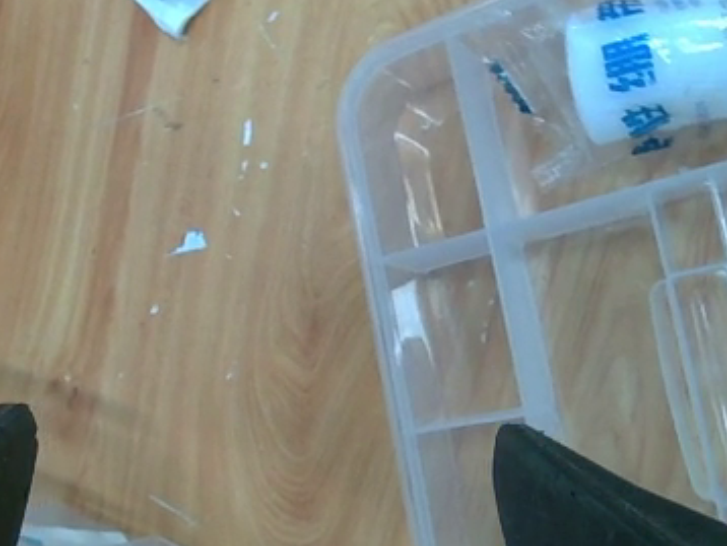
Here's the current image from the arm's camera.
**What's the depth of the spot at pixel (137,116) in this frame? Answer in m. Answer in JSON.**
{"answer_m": 0.287}

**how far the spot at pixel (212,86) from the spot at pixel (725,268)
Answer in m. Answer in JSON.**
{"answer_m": 0.168}

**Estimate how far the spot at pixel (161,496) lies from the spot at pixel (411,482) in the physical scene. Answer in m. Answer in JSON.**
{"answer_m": 0.097}

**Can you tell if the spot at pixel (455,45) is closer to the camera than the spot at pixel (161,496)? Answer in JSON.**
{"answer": true}

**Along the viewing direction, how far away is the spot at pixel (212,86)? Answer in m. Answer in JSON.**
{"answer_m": 0.273}

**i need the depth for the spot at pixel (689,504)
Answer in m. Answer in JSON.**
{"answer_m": 0.199}

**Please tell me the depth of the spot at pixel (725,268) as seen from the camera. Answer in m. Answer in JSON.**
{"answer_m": 0.201}

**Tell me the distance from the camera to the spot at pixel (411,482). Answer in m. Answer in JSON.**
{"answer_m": 0.227}

